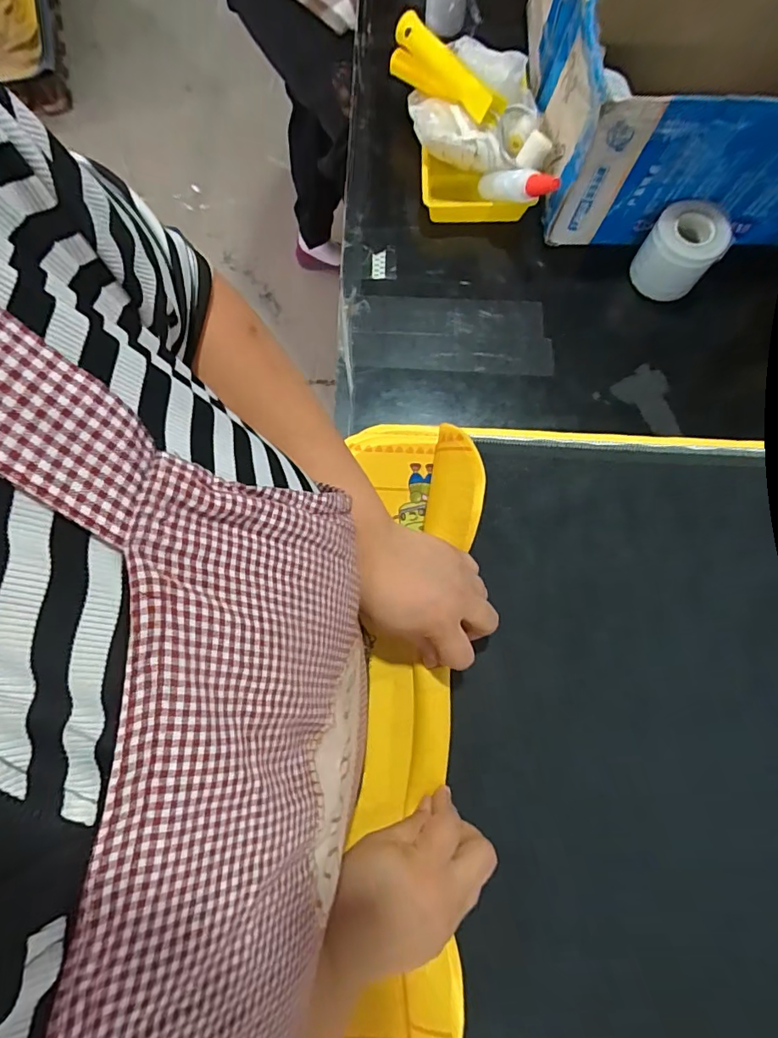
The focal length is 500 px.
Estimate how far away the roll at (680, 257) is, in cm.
50.2
